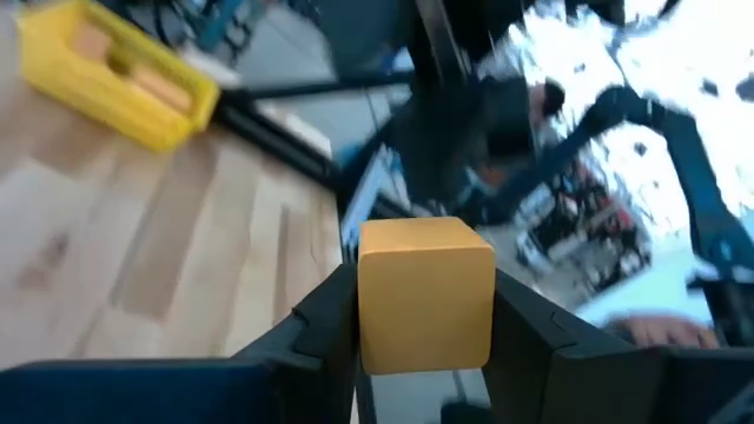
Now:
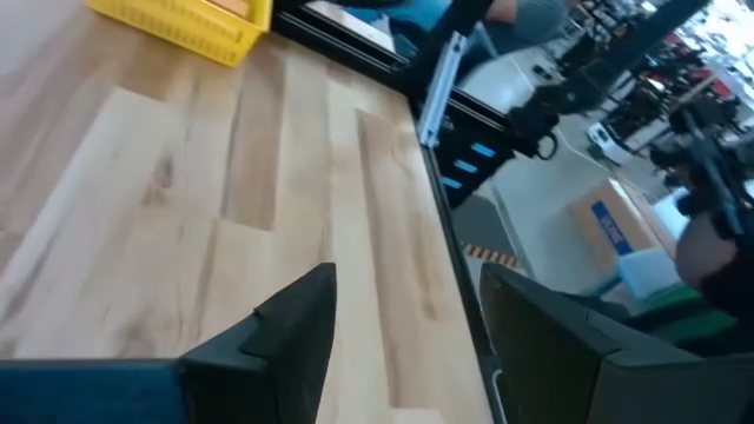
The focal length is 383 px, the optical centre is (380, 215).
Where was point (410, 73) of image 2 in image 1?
[341, 178]
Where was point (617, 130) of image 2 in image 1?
[541, 242]
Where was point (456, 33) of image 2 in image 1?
[383, 144]
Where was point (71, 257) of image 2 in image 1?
out of view
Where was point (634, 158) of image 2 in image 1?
[555, 269]
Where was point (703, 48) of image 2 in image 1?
[608, 182]
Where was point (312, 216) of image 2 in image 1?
[212, 309]
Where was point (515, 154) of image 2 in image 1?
hidden
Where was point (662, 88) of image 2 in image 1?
[577, 210]
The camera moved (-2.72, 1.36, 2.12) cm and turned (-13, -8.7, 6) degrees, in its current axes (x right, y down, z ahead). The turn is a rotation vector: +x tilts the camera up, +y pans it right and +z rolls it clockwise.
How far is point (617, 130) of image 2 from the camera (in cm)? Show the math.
In image 1: (541, 242)
Lens distortion: small
Corrected for the turn = (541, 242) rotated by (13, 8.7, -6) degrees = (615, 131)
Disparity in x = 615 - 617 = -2 px, too small to triangulate
Depth ≈ 461.6 cm
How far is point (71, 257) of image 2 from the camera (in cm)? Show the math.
In image 1: out of view, so can't triangulate
Depth ≈ 20.5 cm
